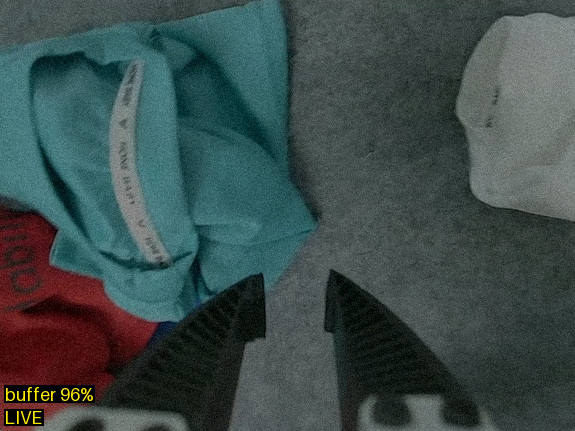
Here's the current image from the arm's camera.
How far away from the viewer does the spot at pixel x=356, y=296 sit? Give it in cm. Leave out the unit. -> 11.7
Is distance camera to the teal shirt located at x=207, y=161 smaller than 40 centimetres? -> Yes
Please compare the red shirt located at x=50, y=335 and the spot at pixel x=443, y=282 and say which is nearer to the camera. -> red shirt located at x=50, y=335
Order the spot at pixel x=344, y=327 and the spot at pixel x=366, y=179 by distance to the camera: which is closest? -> spot at pixel x=344, y=327
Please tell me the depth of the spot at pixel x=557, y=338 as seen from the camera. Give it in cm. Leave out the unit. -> 24.5
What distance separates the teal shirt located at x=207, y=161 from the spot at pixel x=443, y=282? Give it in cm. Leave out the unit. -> 16.0
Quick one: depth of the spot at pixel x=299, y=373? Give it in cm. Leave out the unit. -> 27.1
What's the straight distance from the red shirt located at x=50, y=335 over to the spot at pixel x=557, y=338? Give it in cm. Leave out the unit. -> 28.4
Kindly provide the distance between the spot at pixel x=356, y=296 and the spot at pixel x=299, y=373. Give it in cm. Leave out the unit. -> 17.4
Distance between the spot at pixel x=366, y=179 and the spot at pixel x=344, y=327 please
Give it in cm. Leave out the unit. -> 16.4
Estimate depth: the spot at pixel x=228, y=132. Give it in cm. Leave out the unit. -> 21.8
